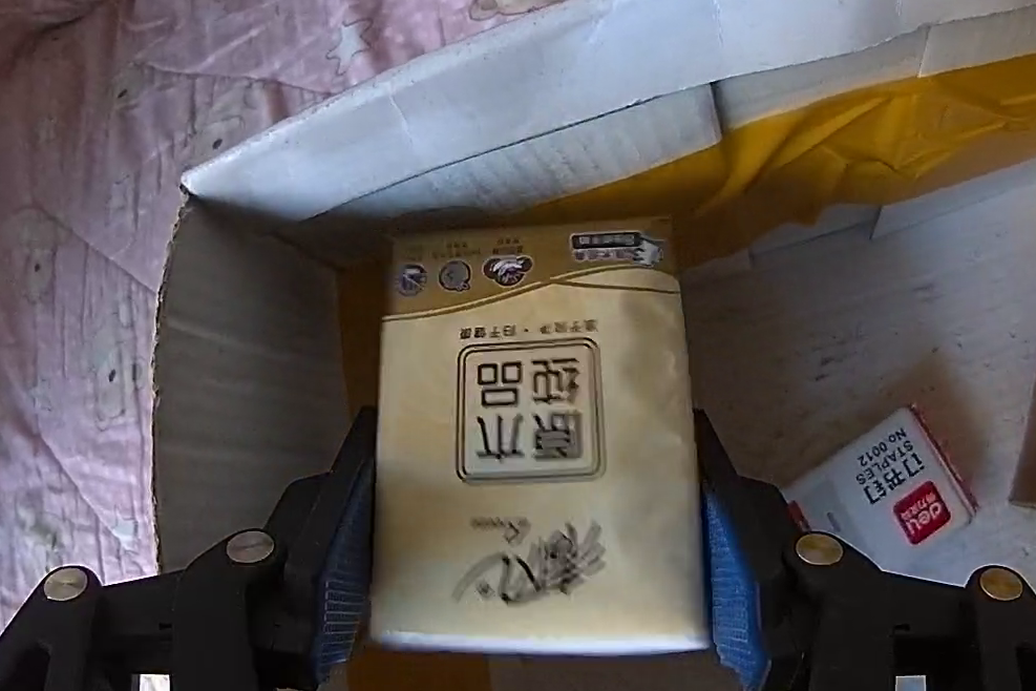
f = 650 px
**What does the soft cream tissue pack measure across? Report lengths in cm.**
4.9 centimetres

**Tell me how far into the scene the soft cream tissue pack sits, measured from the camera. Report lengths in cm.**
9.4 centimetres

